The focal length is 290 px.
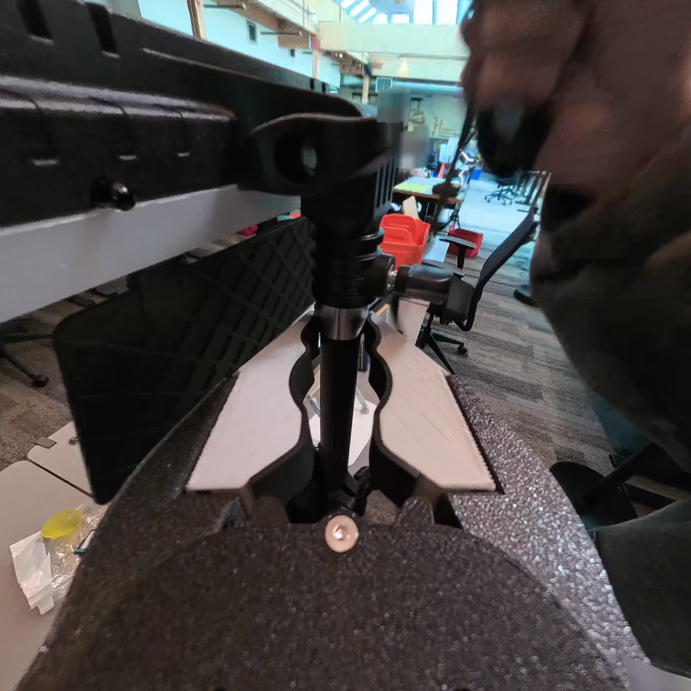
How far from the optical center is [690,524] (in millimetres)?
206

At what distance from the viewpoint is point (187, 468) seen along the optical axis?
6.6 centimetres

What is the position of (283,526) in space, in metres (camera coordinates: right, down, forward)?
(-0.011, 0.033, 0.053)

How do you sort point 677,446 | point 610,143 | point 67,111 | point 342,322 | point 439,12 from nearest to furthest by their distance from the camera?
point 67,111 → point 342,322 → point 610,143 → point 677,446 → point 439,12

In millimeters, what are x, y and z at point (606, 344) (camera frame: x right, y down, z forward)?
(170, -1, 189)

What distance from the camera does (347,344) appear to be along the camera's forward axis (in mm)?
127

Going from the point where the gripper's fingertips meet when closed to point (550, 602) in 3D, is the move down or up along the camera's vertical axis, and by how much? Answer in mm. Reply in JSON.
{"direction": "down", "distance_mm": 53}

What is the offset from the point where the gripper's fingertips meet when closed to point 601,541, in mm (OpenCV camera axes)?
(241, 199, 121)

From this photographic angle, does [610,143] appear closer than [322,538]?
No

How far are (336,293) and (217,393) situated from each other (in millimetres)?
54

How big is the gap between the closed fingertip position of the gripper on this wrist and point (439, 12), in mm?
7155

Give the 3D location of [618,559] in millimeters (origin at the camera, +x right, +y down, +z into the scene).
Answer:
(234, 184, 249)

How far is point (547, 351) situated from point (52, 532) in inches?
114.96

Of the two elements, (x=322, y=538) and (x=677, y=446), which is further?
(x=677, y=446)

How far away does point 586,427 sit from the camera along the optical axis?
178.6cm

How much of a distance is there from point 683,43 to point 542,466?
0.608 ft

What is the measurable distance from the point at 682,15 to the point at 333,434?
0.232 m

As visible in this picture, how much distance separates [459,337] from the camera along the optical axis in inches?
96.31

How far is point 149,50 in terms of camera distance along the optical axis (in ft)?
0.202

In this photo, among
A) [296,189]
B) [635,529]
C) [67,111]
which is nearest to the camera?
[67,111]

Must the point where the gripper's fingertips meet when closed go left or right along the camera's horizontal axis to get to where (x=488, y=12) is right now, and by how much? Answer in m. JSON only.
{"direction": "right", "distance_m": 0.063}

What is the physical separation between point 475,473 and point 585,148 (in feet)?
0.605

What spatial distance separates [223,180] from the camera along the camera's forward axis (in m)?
0.081

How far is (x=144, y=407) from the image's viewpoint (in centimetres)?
9.6

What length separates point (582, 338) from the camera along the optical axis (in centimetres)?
19.9

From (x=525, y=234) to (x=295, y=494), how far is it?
163.9 centimetres

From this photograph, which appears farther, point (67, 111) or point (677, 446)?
point (677, 446)
